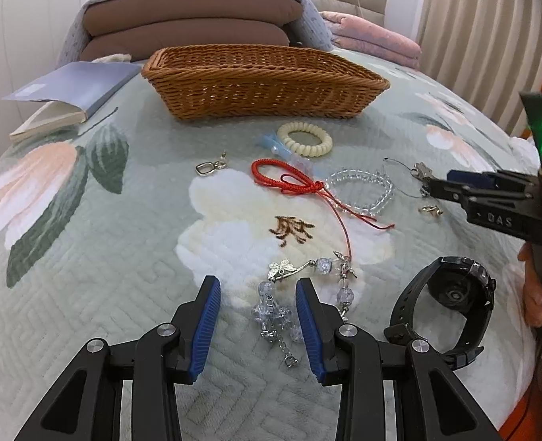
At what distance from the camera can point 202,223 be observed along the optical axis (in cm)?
15.2

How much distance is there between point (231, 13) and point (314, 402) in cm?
77.9

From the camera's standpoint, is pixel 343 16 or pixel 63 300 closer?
pixel 63 300

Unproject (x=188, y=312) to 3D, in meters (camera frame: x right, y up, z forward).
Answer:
(-0.032, -0.036, 0.088)

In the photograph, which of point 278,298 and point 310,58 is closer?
point 278,298

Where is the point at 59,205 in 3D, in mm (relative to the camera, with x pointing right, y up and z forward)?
(-173, 12, 145)

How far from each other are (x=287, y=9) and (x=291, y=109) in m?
0.56

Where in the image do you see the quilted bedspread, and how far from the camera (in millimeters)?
(106, 298), 109 millimeters

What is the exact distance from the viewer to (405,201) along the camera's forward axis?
19.4cm

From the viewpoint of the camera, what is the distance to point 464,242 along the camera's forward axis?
0.17 meters

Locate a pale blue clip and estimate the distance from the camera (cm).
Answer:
(277, 144), 20.8 cm

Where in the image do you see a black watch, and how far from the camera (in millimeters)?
[448,302], 123 millimeters

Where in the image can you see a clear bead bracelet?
(364,186)

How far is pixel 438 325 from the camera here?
0.390 feet

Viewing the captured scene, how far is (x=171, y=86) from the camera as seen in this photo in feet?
0.61

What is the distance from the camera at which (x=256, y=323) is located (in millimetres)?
115

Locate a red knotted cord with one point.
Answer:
(289, 180)

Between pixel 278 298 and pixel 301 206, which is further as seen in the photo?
pixel 301 206

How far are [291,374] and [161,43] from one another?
28.54 inches

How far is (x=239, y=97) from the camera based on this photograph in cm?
22.3

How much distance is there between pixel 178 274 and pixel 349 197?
13.7cm

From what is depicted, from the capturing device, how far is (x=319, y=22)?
0.59 metres

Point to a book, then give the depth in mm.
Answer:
(66, 95), 225 mm
